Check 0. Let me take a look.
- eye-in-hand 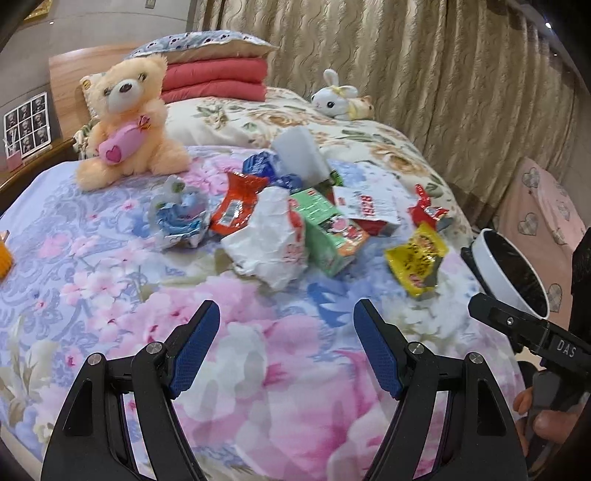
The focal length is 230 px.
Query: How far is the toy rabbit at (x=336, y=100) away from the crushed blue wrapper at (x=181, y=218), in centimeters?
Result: about 76.4 centimeters
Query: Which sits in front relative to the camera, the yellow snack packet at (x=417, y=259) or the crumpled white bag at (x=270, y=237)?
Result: the crumpled white bag
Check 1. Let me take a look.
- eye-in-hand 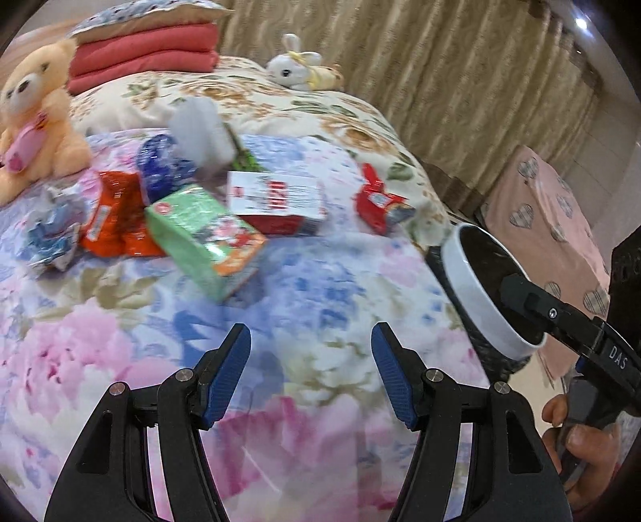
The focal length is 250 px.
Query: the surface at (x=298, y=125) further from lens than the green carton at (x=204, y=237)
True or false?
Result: true
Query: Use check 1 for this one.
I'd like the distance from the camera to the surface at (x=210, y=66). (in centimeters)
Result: about 55.7 centimeters
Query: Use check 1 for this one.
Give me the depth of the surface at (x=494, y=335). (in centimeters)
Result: about 18.3 centimeters
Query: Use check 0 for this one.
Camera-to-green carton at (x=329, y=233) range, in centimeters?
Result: about 20.2 centimeters
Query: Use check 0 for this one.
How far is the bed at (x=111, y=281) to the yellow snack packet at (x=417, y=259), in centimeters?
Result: about 28.5 centimeters
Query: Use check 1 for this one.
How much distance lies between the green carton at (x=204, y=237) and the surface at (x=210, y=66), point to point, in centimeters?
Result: about 78.1 centimeters
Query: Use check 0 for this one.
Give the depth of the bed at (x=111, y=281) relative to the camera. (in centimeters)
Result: about 15.8 centimeters
